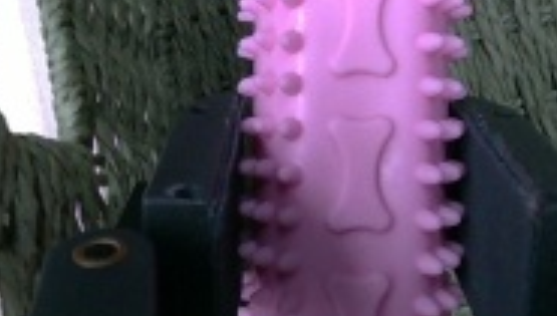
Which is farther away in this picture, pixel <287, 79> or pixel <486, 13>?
pixel <486, 13>
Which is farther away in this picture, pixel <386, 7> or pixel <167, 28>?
pixel <167, 28>
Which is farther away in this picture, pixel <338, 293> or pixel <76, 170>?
pixel <76, 170>
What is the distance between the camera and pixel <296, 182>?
74 mm
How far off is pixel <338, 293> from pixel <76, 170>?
50 mm
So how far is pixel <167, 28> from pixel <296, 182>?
133 mm
